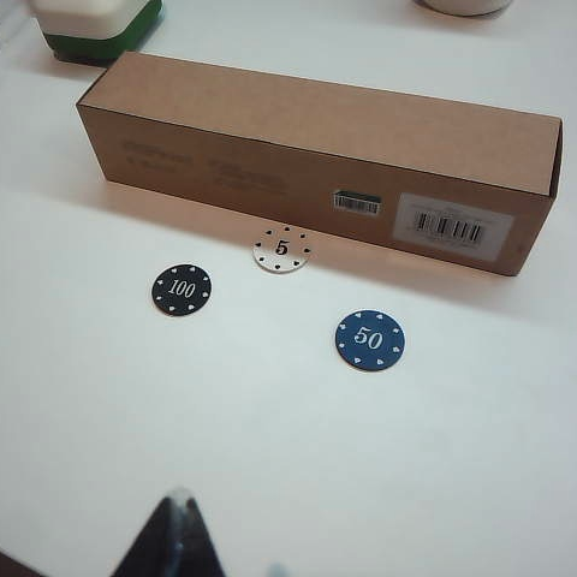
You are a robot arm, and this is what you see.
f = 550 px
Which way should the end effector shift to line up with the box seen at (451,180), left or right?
right
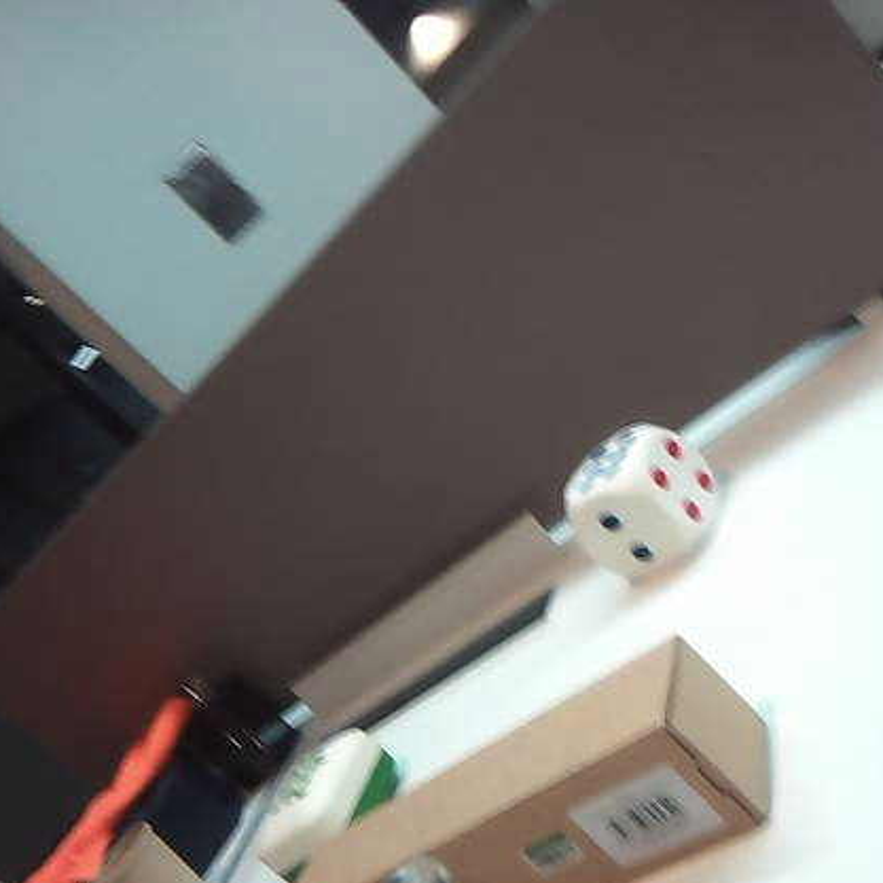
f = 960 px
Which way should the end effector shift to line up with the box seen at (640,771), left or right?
right
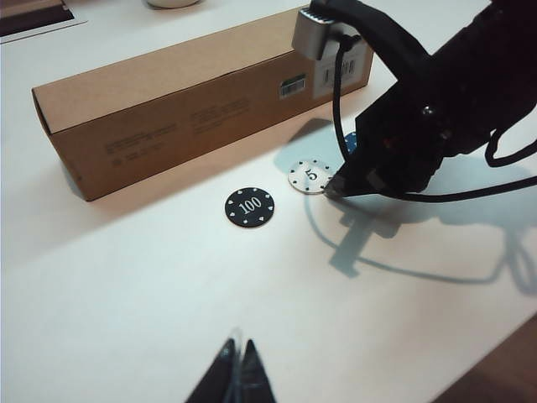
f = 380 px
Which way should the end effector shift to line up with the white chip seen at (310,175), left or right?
right
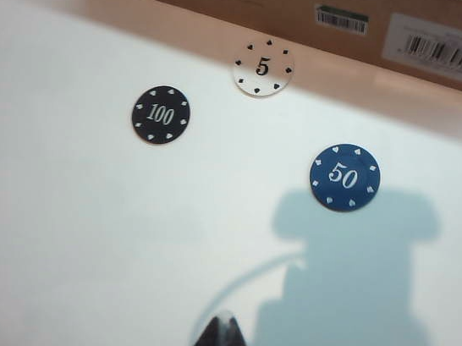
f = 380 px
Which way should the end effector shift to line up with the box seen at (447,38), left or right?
right
